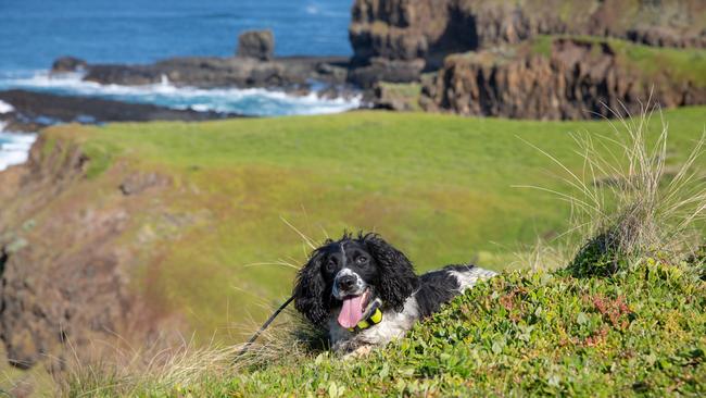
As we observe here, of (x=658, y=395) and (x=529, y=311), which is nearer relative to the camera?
(x=658, y=395)

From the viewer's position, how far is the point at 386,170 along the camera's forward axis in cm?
4216

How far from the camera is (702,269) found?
880cm

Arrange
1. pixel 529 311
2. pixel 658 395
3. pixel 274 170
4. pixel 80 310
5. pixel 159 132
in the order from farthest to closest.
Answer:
pixel 159 132 → pixel 274 170 → pixel 80 310 → pixel 529 311 → pixel 658 395

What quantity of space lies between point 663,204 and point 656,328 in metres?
2.39

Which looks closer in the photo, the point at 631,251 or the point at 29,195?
the point at 631,251

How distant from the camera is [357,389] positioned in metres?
6.77

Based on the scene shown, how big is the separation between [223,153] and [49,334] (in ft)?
54.5

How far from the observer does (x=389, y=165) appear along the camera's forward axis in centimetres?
4384

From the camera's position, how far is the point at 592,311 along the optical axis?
7711 mm

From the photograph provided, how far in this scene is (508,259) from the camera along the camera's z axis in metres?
16.8

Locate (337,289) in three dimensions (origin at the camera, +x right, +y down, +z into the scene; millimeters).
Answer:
(-145, 836, 8195)

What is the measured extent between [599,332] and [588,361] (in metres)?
0.73

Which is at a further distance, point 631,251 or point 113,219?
point 113,219

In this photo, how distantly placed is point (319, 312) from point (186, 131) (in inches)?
1868

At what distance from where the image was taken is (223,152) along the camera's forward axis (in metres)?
46.3

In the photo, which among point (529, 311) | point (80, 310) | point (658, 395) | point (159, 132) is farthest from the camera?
point (159, 132)

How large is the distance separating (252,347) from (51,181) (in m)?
39.6

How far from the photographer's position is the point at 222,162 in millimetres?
41625

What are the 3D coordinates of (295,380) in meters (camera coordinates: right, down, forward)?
(-0.47, 1.48, 7.28)

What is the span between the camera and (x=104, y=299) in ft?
98.0

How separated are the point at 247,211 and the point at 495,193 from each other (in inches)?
403

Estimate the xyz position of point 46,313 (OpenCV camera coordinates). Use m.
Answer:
(-10.88, 4.06, 31.52)
